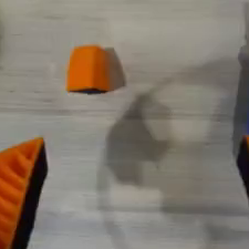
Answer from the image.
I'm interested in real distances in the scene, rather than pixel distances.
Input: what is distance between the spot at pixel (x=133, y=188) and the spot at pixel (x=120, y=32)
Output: ~146mm
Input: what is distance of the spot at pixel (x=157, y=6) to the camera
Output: Approximately 370mm.
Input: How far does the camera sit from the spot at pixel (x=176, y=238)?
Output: 380mm or so.
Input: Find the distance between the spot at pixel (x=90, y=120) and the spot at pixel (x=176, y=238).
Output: ~138mm
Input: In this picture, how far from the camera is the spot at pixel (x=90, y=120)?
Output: 383mm or so.
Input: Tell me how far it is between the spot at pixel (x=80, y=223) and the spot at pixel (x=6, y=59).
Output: Straight line: 172mm.
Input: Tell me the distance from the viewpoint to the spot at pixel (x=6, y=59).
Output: 389mm or so.
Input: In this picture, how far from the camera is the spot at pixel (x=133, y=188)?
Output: Roughly 382mm from the viewpoint.
